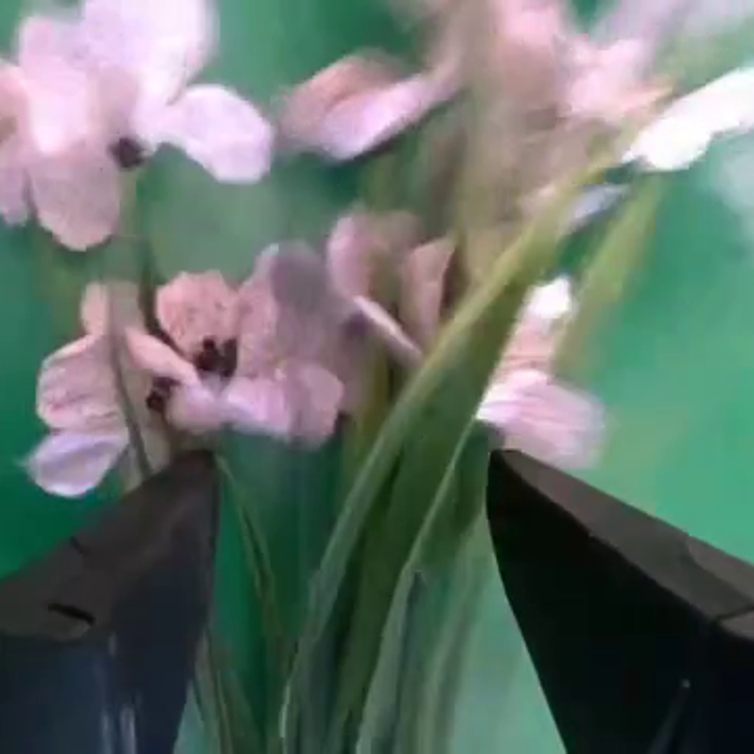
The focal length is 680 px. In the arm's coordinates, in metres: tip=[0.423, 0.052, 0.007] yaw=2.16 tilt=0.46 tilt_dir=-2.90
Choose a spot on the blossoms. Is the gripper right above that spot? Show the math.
Blossoms: pixel (204, 367)
Where the gripper would land: (350, 490)
Offset right in the image ≈ -0.023 m
Offset up in the image ≈ 0.019 m
Image right, in the arm's axes = (cos(yaw), sin(yaw)) = (cos(2.16), sin(2.16)) = (-0.556, 0.831)
Image up, in the arm's axes = (-sin(yaw), cos(yaw)) = (-0.831, -0.556)
Move = offset right × image right + offset up × image up = -0.023 × (-0.556, 0.831) + 0.019 × (-0.831, -0.556) = (-0.003, -0.030) m
Target = tip + move = (0.423, 0.052) + (-0.003, -0.030) = (0.420, 0.022) m
Distance to move = √((-0.003)² + (-0.030)²) = 0.030 m
Lined up (within 0.02 m)? 0.030 ≥ 0.02, so no
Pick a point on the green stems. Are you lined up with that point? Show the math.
Green stems: pixel (355, 597)
Where the gripper would land: (350, 490)
Offset right in the image ≈ 0.001 m
Offset up in the image ≈ -0.018 m
Image right, in the arm's axes = (cos(yaw), sin(yaw)) = (cos(2.16), sin(2.16)) = (-0.556, 0.831)
Image up, in the arm's axes = (-sin(yaw), cos(yaw)) = (-0.831, -0.556)
Move = offset right × image right + offset up × image up = 0.001 × (-0.556, 0.831) + (-0.018) × (-0.831, -0.556) = (0.014, 0.011) m
Target = tip + move = (0.423, 0.052) + (0.014, 0.011) = (0.437, 0.063) m
Distance to move = √(0.014² + 0.011²) = 0.018 m
Lined up (within 0.02 m)? 0.018 < 0.02, so yes
